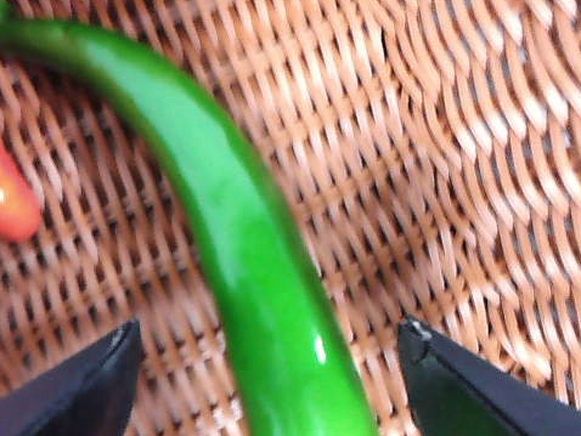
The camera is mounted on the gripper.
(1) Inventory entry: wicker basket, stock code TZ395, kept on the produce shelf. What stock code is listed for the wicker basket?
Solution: The stock code listed for the wicker basket is TZ395.
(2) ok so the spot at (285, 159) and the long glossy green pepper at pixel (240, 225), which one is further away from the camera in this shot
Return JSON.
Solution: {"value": "spot at (285, 159)"}
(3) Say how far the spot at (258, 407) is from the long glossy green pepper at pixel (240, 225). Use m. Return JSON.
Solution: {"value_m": 0.039}
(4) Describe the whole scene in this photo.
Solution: A long, shiny green pepper lies across a brown woven wicker surface, between two dark gripper fingertips at the bottom of the view. Part of a small orange-red object shows at the left edge.
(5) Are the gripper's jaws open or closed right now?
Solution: They are open.
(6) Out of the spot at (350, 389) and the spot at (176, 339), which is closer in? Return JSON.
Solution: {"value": "spot at (350, 389)"}
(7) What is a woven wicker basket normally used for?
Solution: Holding or carrying things
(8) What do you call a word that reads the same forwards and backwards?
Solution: A palindrome
